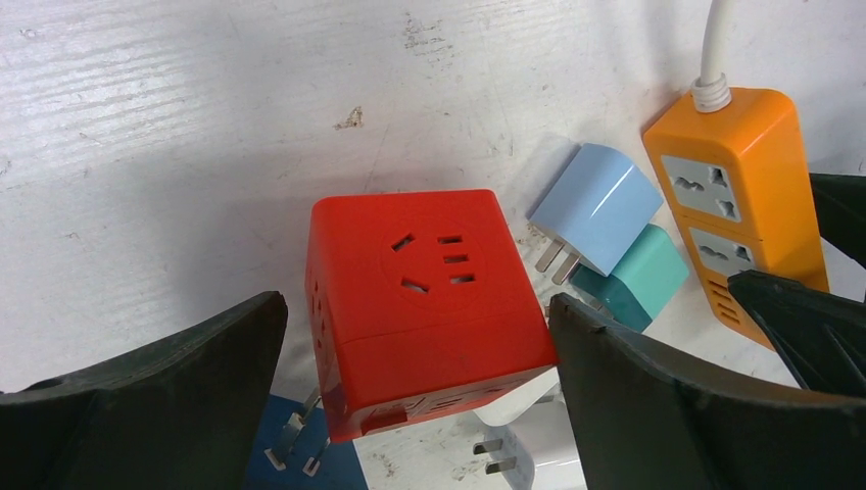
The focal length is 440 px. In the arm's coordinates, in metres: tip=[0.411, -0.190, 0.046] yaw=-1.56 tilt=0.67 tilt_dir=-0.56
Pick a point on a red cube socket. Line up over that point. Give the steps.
Red cube socket: pixel (431, 339)
Going straight down, the gripper lands at: (415, 300)
Offset right in the image ≈ -0.010 m (measured in the arm's xy plane; from this camera angle, the point appears right of the landing spot)
Offset up in the image ≈ 0.007 m (measured in the arm's xy plane; from this camera angle, the point appears below the landing spot)
Image right, in the arm's axes = (cos(yaw), sin(yaw)) = (cos(-1.56), sin(-1.56)) = (0.011, -1.000)
Image up, in the arm's axes = (-sin(yaw), cos(yaw)) = (1.000, 0.011)
Move = offset right × image right + offset up × image up = -0.010 × (0.011, -1.000) + 0.007 × (1.000, 0.011) = (0.007, 0.010) m
Target = tip + move = (0.411, -0.190) + (0.007, 0.010) = (0.418, -0.180) m
Distance to move = √(0.007² + 0.010²) = 0.012 m
Already lined up (within 0.02 m)? 0.012 < 0.02, so yes
